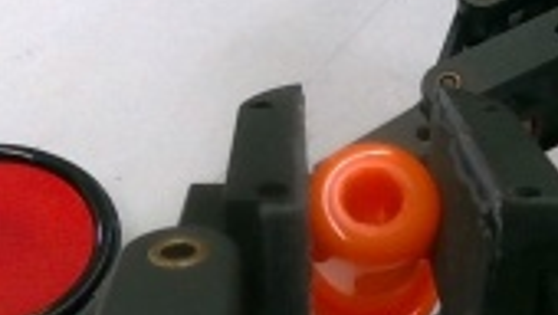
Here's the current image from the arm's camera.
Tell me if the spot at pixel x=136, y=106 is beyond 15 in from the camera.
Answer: No
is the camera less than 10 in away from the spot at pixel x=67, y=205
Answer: Yes
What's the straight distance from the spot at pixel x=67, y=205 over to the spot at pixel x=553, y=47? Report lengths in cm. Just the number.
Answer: 13.5
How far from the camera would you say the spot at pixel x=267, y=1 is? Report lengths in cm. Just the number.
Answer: 30.6
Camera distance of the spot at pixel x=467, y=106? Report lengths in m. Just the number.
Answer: 0.103
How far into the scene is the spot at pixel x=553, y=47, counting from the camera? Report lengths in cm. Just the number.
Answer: 13.1
